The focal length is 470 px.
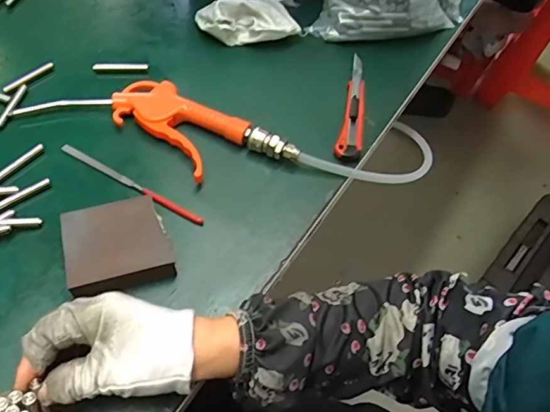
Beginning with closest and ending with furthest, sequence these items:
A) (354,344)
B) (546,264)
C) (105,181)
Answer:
(354,344)
(105,181)
(546,264)

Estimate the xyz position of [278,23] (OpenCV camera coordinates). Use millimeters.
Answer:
(4, -210, 538)

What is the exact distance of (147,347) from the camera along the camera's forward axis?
0.916 feet

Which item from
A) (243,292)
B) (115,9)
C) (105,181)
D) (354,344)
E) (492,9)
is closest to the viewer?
(354,344)

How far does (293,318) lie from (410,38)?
16.52 inches

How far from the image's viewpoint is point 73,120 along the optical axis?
0.462 metres

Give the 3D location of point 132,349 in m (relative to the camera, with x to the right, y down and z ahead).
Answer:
(-0.085, 0.086, 0.277)

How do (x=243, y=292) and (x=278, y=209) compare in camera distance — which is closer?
(x=243, y=292)

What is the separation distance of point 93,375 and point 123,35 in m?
0.410

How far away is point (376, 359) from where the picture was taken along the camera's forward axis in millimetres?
319

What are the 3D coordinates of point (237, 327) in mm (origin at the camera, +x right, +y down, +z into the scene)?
(-25, 79, 306)

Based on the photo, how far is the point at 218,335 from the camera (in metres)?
0.298

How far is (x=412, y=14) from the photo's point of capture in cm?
53.9

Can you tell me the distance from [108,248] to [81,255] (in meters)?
0.020

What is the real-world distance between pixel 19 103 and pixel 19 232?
15.5 cm

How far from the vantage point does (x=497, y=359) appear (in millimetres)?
282

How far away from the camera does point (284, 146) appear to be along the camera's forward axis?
0.444 meters

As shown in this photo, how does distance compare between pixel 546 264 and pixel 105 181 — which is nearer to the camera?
pixel 105 181

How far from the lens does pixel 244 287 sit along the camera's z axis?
1.242 ft

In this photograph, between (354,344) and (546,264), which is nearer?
(354,344)

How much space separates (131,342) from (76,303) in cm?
4.5

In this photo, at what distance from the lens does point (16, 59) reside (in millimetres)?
513

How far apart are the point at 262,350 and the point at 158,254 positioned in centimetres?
12.0
